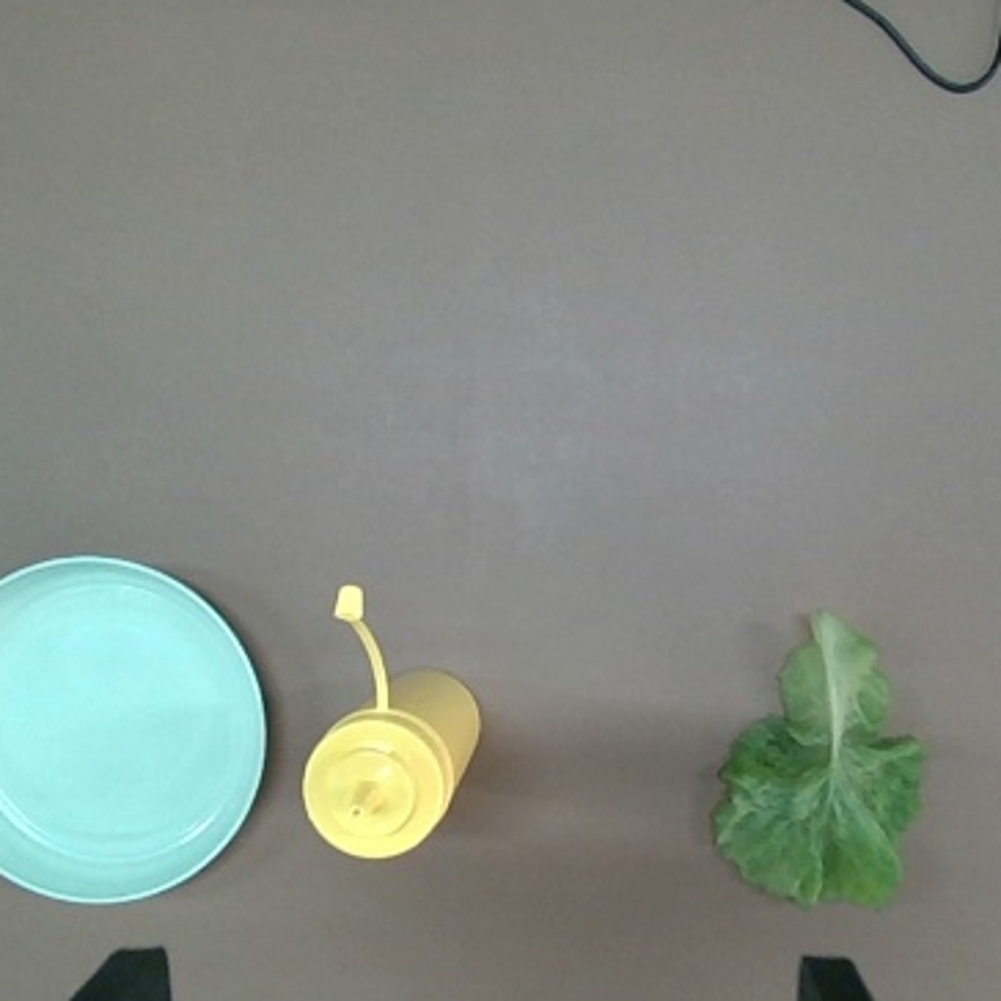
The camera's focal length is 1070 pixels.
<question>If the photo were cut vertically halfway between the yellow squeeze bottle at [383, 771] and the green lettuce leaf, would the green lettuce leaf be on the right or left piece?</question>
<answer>right</answer>
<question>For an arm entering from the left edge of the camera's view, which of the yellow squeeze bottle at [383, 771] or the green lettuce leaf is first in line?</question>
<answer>the yellow squeeze bottle</answer>
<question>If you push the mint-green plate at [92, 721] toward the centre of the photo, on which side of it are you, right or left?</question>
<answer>left</answer>
